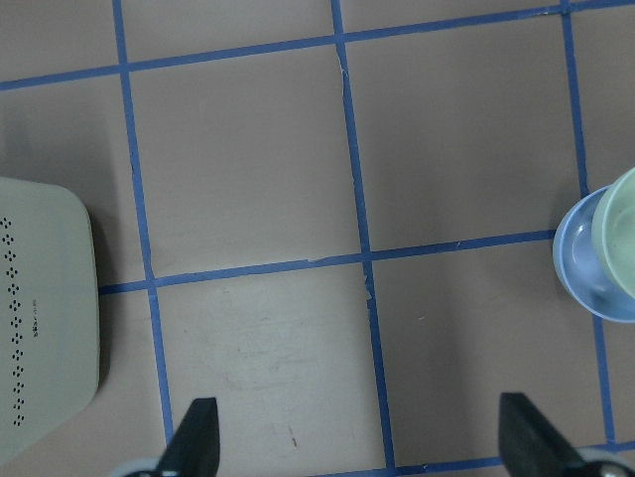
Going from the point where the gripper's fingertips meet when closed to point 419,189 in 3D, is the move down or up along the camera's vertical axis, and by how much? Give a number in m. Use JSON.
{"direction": "up", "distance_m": 0.113}

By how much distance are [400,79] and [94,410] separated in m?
0.496

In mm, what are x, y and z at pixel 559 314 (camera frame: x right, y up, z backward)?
(257, -80, -495)

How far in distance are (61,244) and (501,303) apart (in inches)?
17.77

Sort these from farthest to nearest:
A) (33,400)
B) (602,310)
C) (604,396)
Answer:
(604,396), (602,310), (33,400)

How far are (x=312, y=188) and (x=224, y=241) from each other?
0.369 feet

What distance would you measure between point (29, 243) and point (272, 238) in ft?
0.741

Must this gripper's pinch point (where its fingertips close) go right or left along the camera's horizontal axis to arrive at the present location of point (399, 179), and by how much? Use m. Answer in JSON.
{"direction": "right", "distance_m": 0.073}

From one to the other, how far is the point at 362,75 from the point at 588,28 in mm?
245

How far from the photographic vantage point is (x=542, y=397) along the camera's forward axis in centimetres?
49.8

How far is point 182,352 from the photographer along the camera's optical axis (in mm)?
509

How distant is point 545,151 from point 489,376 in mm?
249

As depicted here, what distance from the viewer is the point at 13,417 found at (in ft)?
1.183

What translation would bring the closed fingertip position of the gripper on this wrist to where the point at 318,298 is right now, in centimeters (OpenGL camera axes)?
(-1.4, -0.6, -34.3)

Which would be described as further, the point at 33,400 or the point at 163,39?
the point at 163,39

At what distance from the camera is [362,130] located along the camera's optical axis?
0.498 meters

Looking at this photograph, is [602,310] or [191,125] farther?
[191,125]

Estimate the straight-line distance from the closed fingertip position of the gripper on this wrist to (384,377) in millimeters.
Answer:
359

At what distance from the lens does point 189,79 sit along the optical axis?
0.503 m

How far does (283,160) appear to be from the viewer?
502mm

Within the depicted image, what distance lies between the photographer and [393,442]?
19.82 inches

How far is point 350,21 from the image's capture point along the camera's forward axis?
19.55 inches

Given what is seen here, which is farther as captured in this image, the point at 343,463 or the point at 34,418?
the point at 343,463

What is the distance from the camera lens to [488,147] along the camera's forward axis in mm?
494

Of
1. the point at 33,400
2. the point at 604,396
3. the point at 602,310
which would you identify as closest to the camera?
the point at 33,400

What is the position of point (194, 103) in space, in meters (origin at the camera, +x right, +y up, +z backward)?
(-0.137, 0.149, -0.503)

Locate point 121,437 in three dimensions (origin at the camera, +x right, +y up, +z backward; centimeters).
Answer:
(-22.2, -22.0, -51.3)
